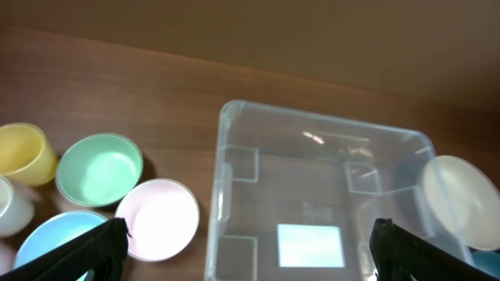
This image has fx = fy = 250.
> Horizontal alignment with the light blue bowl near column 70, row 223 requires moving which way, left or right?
Left, I think.
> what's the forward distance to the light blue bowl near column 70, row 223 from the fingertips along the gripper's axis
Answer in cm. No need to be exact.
20 cm forward.
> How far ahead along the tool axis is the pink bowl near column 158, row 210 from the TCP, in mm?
257 mm ahead.
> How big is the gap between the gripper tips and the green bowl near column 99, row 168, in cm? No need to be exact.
42 cm, roughly.
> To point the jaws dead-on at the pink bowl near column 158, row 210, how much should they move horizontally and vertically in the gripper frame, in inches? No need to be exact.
The in-plane displacement from the gripper axis to the pink bowl near column 158, row 210 amounts to 6 in to the left and 9 in down.
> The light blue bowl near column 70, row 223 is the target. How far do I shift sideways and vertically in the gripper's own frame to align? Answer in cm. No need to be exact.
Move 26 cm to the left and 20 cm down.
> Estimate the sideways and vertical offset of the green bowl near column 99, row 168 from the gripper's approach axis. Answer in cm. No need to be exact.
The alignment correction needed for the green bowl near column 99, row 168 in the end effector's frame is 26 cm to the left and 16 cm down.
